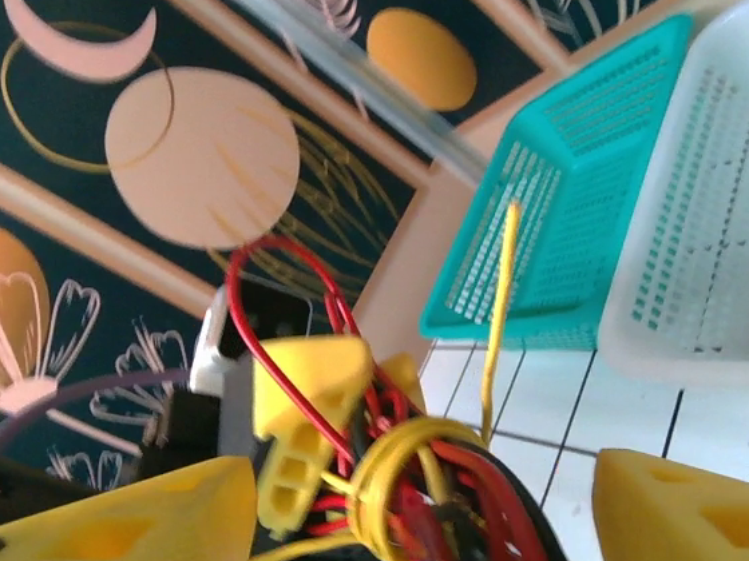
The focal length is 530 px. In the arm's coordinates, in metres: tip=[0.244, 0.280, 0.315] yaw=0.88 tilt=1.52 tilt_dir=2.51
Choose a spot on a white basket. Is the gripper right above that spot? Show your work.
White basket: pixel (722, 301)
Where the gripper would land: (519, 535)
Error right in the picture ≈ 0.045 m
Error up in the picture ≈ 0.278 m
Picture right, in the arm's axes = (cos(yaw), sin(yaw)) = (cos(0.88), sin(0.88)) = (0.637, 0.771)
Picture up, in the arm's axes = (-sin(yaw), cos(yaw)) = (-0.771, 0.637)
Move = error right * picture right + error up * picture up = 0.045 * (0.637, 0.771) + 0.278 * (-0.771, 0.637) = (-0.186, 0.212) m
Goal = tip + move = (0.244, 0.280) + (-0.186, 0.212) = (0.058, 0.492) m
Distance to move = sqrt((-0.186)^2 + 0.212^2) = 0.282 m
Lined up (within 0.02 m)? 0.282 >= 0.02, so no
